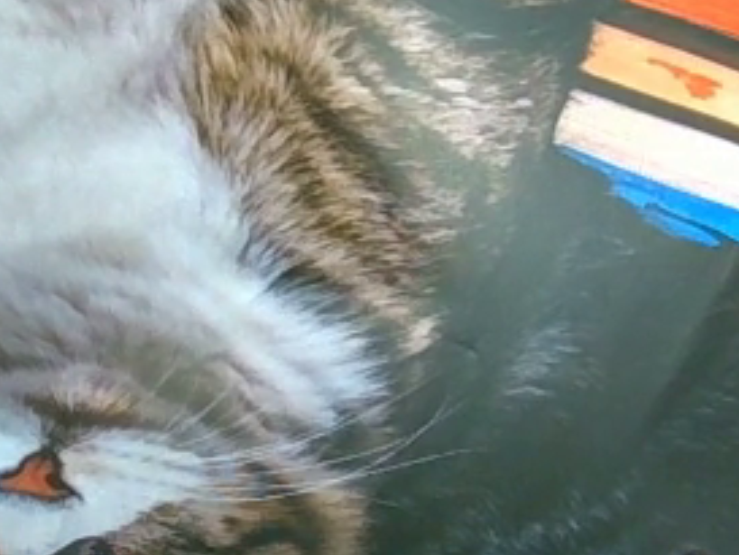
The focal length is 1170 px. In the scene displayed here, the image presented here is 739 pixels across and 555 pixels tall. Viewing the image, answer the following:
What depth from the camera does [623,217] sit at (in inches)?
7.08

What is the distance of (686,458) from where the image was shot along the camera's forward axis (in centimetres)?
21.0

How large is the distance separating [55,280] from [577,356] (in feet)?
0.273

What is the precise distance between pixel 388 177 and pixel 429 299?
0.021 metres

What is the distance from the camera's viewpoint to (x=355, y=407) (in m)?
0.182

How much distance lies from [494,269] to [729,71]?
4.5 centimetres

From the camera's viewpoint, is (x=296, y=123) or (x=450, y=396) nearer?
(x=296, y=123)

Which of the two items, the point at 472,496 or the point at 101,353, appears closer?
the point at 101,353

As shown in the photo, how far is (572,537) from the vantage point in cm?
21.1

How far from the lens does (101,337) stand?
0.163 m

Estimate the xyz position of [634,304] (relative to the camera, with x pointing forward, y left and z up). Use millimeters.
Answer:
(189, -43, -5)

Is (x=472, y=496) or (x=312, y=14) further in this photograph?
(x=472, y=496)

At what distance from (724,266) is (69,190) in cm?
10.4

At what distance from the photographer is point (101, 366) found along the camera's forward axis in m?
0.165

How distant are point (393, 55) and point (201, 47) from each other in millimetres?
25

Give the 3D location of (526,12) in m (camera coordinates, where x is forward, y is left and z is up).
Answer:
(0.160, -0.021, 0.035)

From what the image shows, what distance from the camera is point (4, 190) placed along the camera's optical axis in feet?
0.491

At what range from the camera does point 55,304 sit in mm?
159

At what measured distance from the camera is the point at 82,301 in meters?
0.160

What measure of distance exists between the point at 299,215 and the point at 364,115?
0.053 feet

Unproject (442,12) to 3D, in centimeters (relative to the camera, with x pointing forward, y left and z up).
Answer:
(15.6, -1.0, 3.4)
